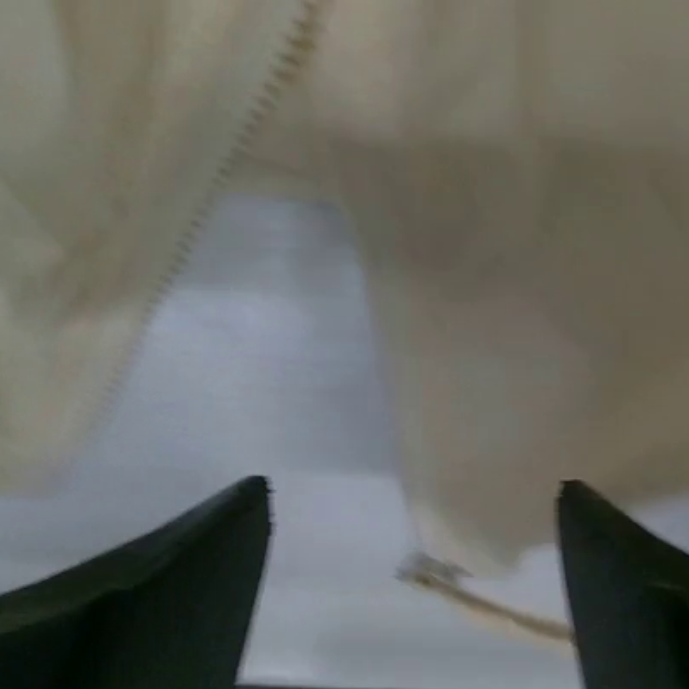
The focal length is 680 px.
Query: find the forward offset of the fabric seen at column 665, row 239 from the fingertips along the gripper's pointing direction
Say it as you would aloud.
Result: Forty-nine millimetres.
Query: Is the fabric seen at column 665, row 239 left or right of the gripper, and by how much? Say it as you would aloud.
Result: Right: fifty-eight millimetres.
